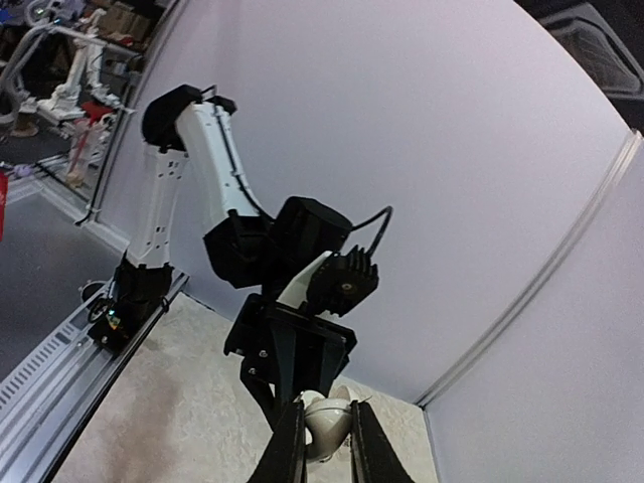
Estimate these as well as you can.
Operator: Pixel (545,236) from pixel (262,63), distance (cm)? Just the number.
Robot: 74.6
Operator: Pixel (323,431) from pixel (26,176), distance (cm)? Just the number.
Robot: 100.4
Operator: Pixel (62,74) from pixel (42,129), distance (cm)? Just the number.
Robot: 57.0
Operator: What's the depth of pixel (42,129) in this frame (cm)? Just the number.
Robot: 221.3
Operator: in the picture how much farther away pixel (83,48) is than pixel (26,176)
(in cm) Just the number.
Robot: 22.8
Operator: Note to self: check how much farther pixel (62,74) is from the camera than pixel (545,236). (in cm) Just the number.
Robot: 126.7
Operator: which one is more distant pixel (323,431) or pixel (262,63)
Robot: pixel (262,63)
